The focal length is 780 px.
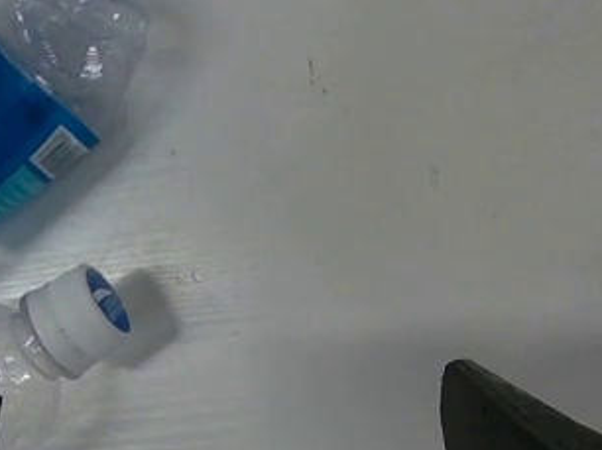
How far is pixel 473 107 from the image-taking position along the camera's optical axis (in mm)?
271

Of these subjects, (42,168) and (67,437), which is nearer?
(42,168)

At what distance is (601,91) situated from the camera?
26.8 cm

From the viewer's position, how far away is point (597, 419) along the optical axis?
0.847 feet

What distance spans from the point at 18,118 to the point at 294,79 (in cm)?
9.6

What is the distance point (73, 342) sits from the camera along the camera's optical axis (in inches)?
9.15

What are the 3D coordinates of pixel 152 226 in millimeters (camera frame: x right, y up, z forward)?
(-54, -1, 278)

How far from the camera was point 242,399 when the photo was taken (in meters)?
0.27

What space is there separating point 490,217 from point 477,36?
6.2 cm

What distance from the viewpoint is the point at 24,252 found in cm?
28.1

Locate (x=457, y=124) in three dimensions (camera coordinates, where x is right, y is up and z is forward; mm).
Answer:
(53, 34, 271)

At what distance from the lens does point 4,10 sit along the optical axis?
0.24 m

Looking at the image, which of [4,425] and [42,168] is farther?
[4,425]

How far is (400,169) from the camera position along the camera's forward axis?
0.891 feet

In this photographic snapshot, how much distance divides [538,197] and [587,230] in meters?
0.02

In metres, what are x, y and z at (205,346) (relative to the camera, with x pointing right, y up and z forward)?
(-0.034, -0.044, 0.272)

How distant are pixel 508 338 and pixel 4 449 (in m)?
0.18

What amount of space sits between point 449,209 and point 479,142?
25 millimetres

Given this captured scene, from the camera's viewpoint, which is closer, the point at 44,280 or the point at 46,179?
the point at 46,179

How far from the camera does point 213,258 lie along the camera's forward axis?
0.900 feet

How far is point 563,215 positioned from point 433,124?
0.05 metres
